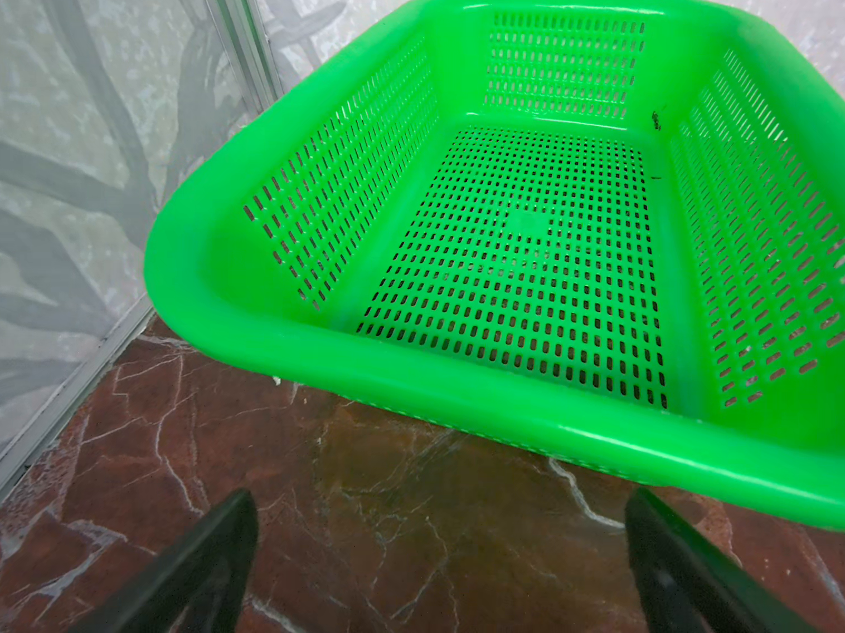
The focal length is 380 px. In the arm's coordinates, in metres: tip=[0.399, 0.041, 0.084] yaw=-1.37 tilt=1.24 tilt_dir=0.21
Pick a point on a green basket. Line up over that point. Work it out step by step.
Green basket: at (567, 227)
Going straight down, the gripper lands at: (443, 577)
Gap right in the picture ≈ 0.090 m
Gap up in the picture ≈ 0.190 m
Picture right, in the arm's axes = (cos(yaw), sin(yaw)) = (cos(-1.37), sin(-1.37)) = (0.199, -0.980)
Picture up, in the arm's axes = (-sin(yaw), cos(yaw)) = (0.980, 0.199)
Move = gap right · picture right + gap up · picture up = 0.090 · (0.199, -0.980) + 0.190 · (0.980, 0.199) = (0.204, -0.050) m
Goal = tip + move = (0.399, 0.041) + (0.204, -0.050) = (0.603, -0.009) m
Distance to move = √(0.204² + (-0.050)²) = 0.210 m
Lined up to begin with (within 0.02 m)? 0.210 ≥ 0.02, so no
